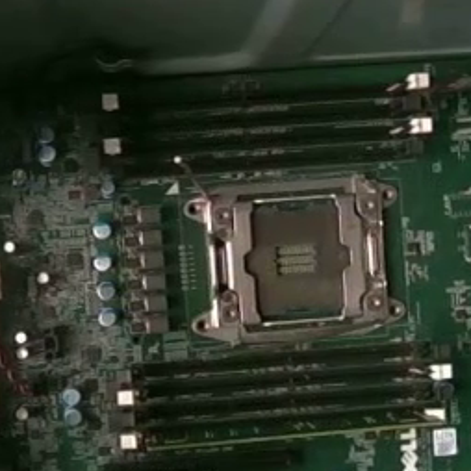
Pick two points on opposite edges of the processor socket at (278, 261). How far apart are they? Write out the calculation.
Physical size: about 8.3 cm
Edges: (210, 266), (382, 254)
Apparent size = sqrt((382 - 210)^2 + (266 - 254)^2) = 172 px
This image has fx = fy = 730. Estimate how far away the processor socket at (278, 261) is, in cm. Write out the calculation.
Depth = focal length * physical size / apparent size = 730 * 8.3 / 172 = 35.2 cm
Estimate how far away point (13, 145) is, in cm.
34.6
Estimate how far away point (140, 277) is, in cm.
34.8
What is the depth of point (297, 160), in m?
0.35
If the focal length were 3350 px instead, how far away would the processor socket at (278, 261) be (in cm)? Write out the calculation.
Depth = focal length * physical size / apparent size = 3350 * 8.3 / 172 = 161.7 cm
